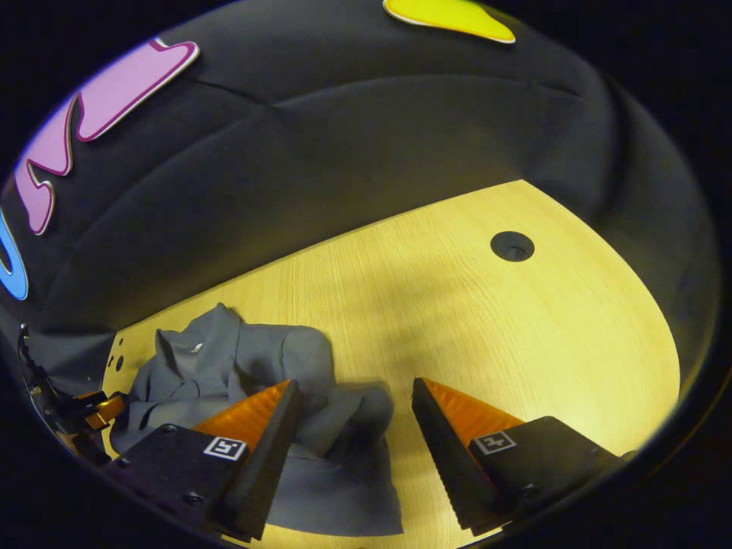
> In this picture, how far from the camera is the spot at column 252, row 446?
2.5 in
> In this image, which is closer: the spot at column 154, row 255 or the spot at column 530, row 168?
the spot at column 154, row 255
> Can you tell me whether the spot at column 296, row 117 or the spot at column 231, row 303 is closer to the camera?
the spot at column 296, row 117
> I want to know how far the spot at column 365, row 460 is from the camera.
5.6 in
> need distance the spot at column 154, row 255 to the spot at column 340, row 198
10.8 in
